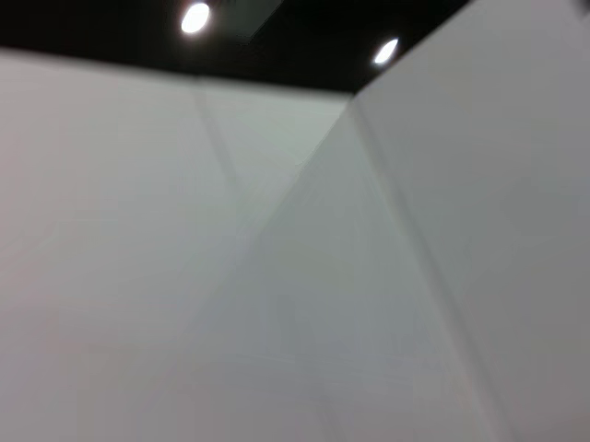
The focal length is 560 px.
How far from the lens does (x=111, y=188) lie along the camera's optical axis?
1.968 feet

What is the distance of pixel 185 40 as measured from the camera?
2.883 metres

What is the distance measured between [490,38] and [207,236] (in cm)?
59.1

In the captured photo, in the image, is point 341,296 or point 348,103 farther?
point 348,103

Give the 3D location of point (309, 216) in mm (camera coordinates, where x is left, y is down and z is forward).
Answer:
(-30, -10, 811)

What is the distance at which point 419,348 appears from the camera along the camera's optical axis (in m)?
0.833

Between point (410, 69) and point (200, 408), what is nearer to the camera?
point (200, 408)

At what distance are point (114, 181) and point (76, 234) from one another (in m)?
0.086

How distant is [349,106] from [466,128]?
224 millimetres

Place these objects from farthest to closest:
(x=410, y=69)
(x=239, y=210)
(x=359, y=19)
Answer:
(x=359, y=19)
(x=410, y=69)
(x=239, y=210)

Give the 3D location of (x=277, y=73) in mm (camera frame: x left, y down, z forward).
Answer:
(67, -864, 3230)

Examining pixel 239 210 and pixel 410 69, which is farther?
pixel 410 69

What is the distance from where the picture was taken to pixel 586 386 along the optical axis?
2.634ft

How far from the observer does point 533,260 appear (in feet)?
2.824

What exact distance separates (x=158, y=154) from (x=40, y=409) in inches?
12.68

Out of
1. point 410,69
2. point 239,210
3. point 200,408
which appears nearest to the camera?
point 200,408

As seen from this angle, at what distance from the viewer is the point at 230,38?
10.360ft

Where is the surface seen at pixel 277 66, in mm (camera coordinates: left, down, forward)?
(68, -907, 3250)

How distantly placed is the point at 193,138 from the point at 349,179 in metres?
0.308

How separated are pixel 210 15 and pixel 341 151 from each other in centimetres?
243.8

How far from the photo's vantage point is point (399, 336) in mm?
814

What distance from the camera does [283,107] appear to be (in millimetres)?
904

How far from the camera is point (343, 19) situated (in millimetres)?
3479
